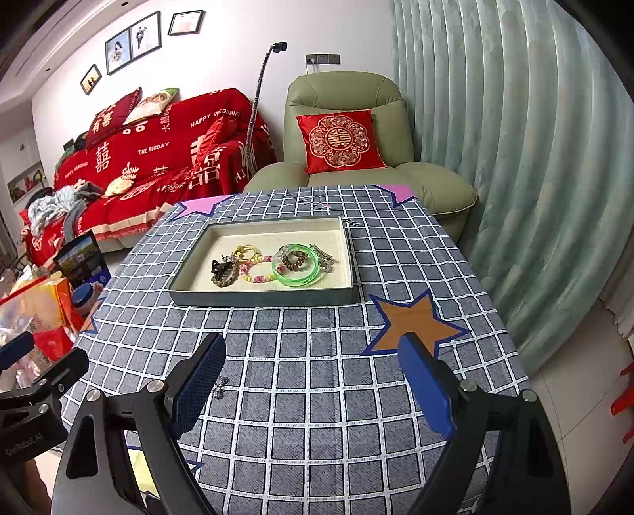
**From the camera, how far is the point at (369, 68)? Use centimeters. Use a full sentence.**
Measured from the camera, the point at (369, 68) is 137.6cm away.

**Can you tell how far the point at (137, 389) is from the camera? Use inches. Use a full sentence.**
The point at (137, 389) sits 9.8in from the camera.

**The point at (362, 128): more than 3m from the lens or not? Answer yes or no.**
No

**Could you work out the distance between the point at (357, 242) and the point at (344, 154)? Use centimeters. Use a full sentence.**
distance from the point at (357, 242) to the point at (344, 154) is roughly 84.4cm

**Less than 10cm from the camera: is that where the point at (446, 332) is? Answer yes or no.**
No

